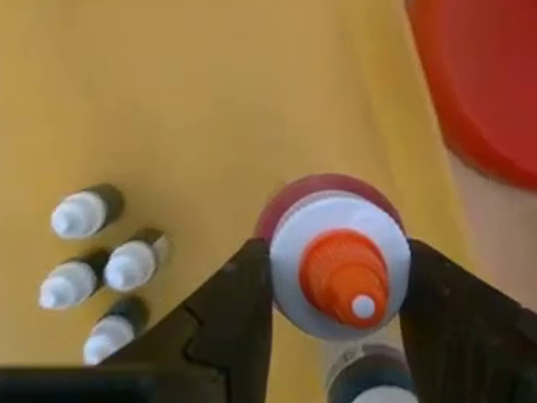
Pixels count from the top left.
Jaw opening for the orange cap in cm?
1.6 cm.
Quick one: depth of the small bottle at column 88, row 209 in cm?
19.9 cm.
